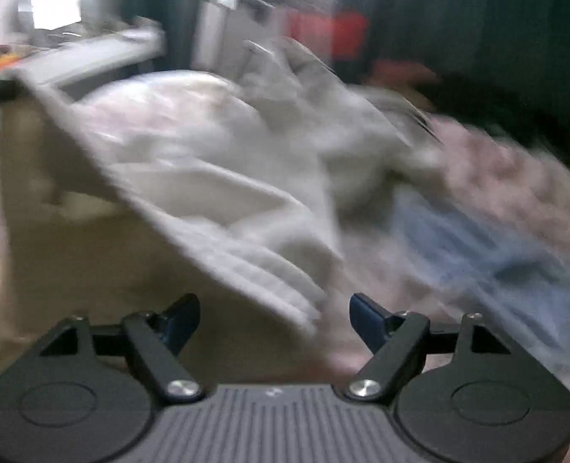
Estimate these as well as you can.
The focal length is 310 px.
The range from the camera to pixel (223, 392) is six centimetres.
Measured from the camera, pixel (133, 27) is one hundred fifty-one centimetres away.
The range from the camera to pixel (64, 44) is one hundred twenty centimetres.
